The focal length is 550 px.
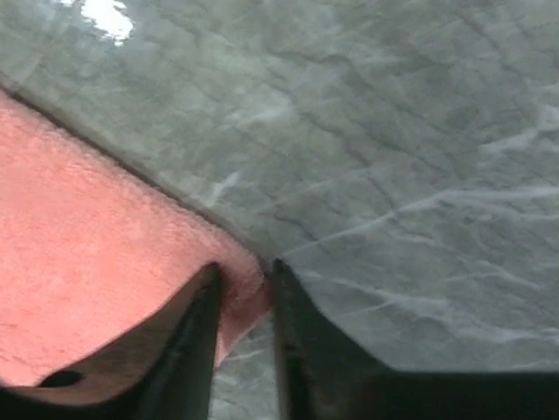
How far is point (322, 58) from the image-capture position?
12.3 cm

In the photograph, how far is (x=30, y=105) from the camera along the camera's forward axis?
0.132 meters

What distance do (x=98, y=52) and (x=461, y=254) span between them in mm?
103

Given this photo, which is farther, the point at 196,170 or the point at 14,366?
the point at 14,366

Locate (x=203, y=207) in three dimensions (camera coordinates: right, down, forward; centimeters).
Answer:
(-2.0, -0.1, 14.2)

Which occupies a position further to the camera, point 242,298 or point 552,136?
point 242,298

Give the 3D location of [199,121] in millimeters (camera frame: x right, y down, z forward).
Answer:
(-19, -21, 132)

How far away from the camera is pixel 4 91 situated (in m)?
0.131

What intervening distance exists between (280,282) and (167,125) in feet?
0.152

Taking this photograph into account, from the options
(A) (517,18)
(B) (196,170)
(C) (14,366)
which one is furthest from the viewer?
(C) (14,366)

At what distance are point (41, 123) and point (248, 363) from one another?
0.090 meters

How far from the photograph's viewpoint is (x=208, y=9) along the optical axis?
0.120m

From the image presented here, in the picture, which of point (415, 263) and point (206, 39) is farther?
point (415, 263)

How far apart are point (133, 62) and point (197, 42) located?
0.016m

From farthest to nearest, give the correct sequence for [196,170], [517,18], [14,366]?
[14,366]
[196,170]
[517,18]

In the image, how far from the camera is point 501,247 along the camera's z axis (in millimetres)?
142

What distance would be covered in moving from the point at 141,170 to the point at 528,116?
0.306ft

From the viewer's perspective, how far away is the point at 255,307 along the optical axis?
0.154 meters

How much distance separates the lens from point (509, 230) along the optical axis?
0.459 ft

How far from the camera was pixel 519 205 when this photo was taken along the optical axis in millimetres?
136

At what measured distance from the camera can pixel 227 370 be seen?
16.9 cm

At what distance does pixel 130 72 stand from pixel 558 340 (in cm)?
13.5

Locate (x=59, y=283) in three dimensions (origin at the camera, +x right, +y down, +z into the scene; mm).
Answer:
(-62, 21, 152)
